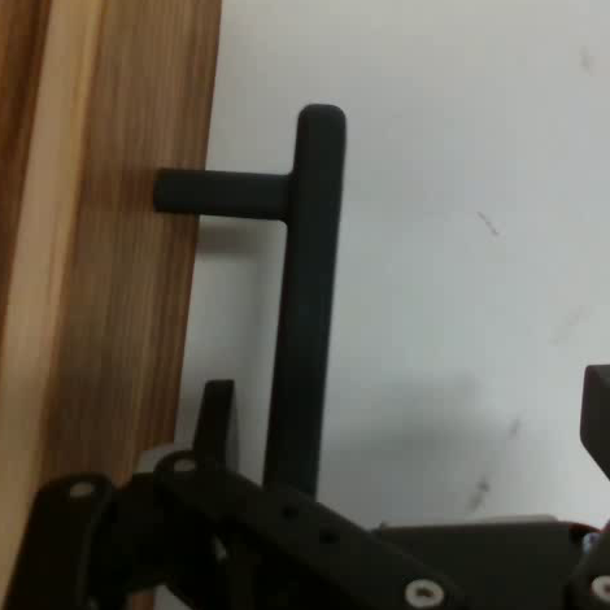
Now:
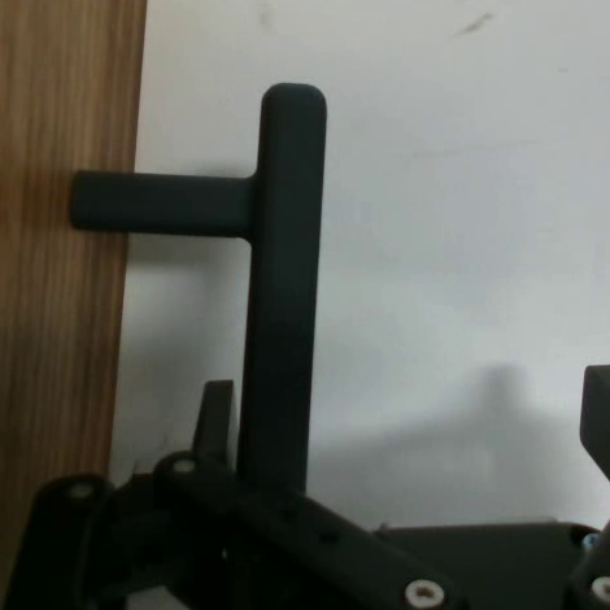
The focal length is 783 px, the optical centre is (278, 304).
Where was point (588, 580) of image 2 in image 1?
on the gripper
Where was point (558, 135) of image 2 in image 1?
out of view
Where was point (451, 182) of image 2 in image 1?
out of view
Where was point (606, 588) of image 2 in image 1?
on the gripper
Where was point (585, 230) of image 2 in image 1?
out of view
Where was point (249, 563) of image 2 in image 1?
on the gripper
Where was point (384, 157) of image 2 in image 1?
out of view
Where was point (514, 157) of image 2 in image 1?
out of view
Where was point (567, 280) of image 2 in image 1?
out of view
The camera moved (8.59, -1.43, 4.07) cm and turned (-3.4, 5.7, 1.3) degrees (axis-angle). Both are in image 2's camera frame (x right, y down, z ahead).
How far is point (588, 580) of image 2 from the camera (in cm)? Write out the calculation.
Same point in image 1: it moves with the camera, so can't triangulate
Depth ≈ 9.4 cm
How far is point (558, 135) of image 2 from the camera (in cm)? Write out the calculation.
Same point in image 1: out of view, so can't triangulate
Depth ≈ 23.4 cm
